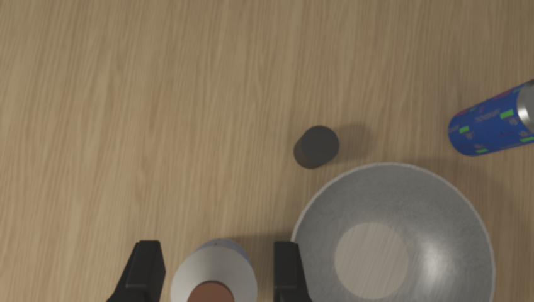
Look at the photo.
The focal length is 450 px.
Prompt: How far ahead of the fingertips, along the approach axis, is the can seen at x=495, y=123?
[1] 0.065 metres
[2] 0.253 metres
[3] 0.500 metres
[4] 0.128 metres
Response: 2

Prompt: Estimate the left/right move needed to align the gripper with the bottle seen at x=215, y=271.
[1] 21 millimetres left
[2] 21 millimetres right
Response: 1

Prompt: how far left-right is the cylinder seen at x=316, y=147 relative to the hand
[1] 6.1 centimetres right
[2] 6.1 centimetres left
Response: 1

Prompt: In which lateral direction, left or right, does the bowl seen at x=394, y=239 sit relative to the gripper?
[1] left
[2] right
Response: 2

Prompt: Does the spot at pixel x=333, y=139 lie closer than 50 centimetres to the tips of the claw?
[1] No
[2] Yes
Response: 2

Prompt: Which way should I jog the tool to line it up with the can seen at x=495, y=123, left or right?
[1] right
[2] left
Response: 1

